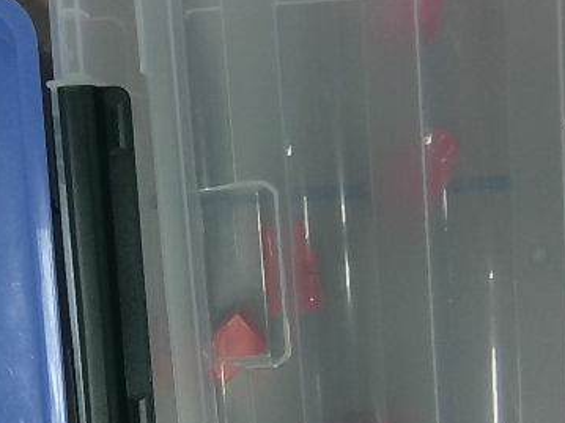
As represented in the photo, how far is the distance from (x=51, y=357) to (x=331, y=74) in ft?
0.819

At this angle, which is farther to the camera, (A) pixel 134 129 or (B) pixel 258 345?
(B) pixel 258 345

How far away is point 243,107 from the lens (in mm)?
458

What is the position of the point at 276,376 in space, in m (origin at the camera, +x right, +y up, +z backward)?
(-0.004, -0.106, -0.469)

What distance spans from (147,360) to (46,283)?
0.171 meters

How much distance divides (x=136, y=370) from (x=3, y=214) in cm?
20.5

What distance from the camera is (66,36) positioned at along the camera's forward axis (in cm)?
28.9

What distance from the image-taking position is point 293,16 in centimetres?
45.2

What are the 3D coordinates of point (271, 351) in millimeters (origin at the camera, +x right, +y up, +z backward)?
(-7, -89, -467)

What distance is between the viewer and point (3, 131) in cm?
45.6

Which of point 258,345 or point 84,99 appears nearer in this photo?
point 84,99

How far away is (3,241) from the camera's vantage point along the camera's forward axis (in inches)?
18.21

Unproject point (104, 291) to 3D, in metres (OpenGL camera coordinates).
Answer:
(-0.072, -0.033, -0.293)

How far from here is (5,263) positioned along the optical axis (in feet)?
1.521

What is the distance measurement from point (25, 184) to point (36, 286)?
66 millimetres

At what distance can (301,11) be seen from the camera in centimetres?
45.2

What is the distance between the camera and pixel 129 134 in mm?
297

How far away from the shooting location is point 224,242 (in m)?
0.464

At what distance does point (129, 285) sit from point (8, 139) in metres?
0.207

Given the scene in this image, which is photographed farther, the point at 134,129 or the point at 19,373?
the point at 19,373

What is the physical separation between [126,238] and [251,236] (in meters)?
0.172
